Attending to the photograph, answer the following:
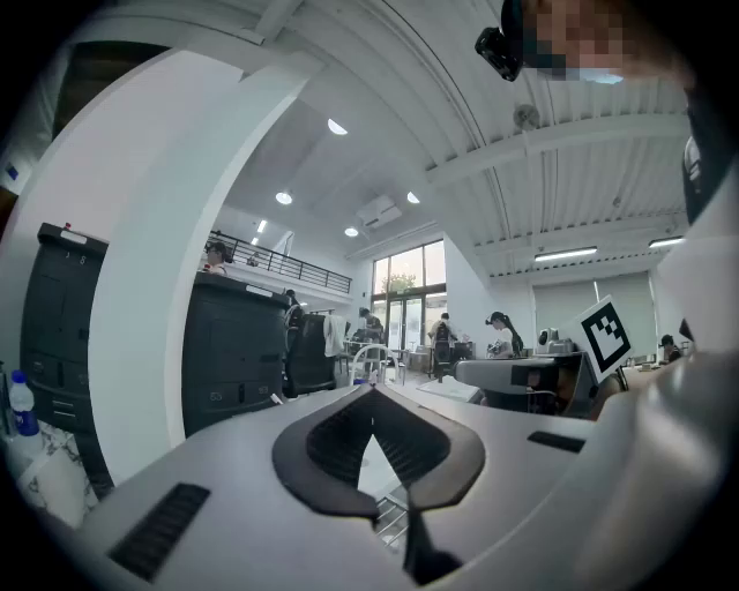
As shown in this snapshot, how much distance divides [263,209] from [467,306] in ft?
23.27

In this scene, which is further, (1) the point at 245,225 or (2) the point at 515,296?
(1) the point at 245,225

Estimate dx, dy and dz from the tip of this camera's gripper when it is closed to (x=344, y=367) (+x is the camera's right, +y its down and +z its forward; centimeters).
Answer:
(-57.5, 157.7, 376.0)

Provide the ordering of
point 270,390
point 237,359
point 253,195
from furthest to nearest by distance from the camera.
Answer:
point 253,195
point 270,390
point 237,359

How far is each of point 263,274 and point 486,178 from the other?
6.02 meters

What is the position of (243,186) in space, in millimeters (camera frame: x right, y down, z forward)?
(-3933, -3491, 4184)

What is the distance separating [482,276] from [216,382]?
4.78m

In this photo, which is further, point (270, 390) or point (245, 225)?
point (245, 225)

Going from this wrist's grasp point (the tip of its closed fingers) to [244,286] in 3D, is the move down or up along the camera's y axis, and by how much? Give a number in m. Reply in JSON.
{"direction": "up", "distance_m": 0.098}

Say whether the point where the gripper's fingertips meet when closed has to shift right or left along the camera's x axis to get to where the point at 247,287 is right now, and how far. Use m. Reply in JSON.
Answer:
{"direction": "left", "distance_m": 0.502}

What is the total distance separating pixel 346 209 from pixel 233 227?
3.93m

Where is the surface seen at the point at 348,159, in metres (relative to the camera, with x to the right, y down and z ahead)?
(-0.536, -3.549, 3.765)

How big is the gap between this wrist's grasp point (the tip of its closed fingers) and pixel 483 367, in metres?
0.10

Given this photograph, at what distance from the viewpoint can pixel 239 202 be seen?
14.488ft

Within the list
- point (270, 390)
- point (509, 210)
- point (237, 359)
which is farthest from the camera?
point (509, 210)

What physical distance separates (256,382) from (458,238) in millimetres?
2930

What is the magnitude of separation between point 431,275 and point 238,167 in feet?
19.13

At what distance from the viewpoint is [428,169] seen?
1.60 meters

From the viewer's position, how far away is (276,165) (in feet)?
12.64

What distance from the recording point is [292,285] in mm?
5808

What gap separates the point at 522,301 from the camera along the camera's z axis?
11.980 ft

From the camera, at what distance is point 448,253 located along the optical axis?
16.990ft

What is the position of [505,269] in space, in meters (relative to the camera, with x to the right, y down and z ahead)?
(3.481, -0.726, 3.766)

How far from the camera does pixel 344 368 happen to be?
385.3 centimetres

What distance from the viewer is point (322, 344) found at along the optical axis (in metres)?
1.24

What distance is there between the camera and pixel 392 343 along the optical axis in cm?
605.1
